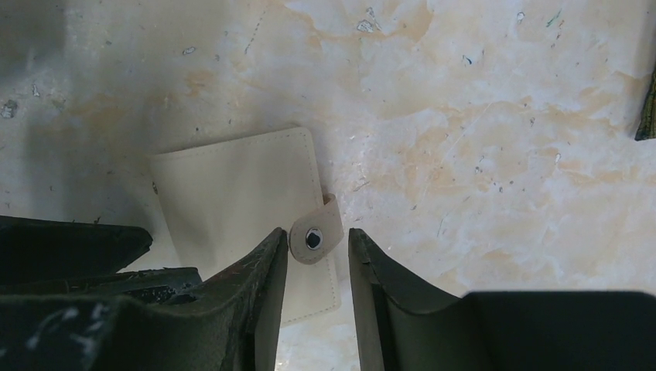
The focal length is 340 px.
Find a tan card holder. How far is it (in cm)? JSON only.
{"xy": [240, 188], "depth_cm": 15.9}
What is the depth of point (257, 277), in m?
0.090
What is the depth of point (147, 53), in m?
0.155
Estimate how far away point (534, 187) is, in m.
0.203
